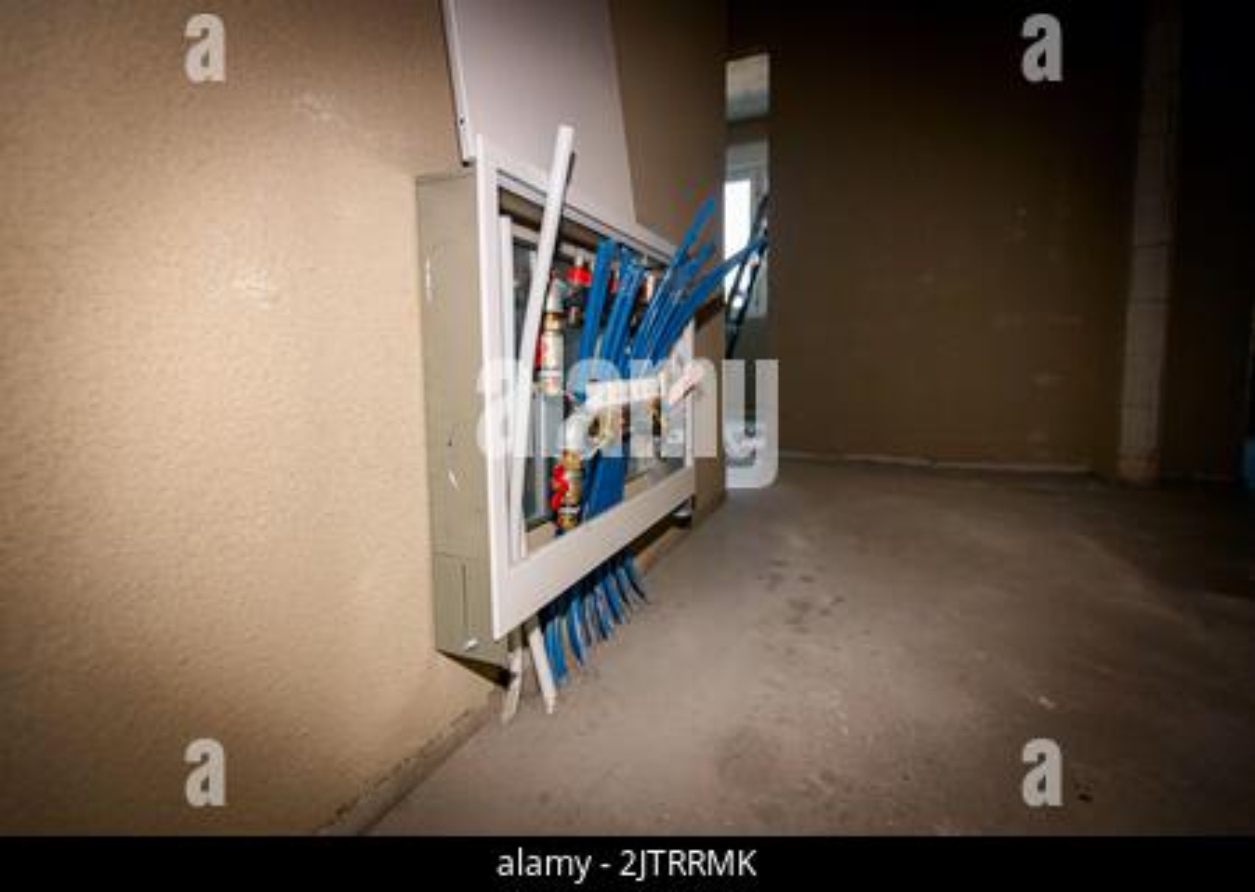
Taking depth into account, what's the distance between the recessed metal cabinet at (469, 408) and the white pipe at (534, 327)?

About 148 mm apart.

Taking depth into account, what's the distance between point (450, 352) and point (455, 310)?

About 55 mm apart.

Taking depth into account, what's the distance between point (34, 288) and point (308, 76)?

About 365 mm apart.

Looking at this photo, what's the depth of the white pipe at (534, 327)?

938 mm or so.

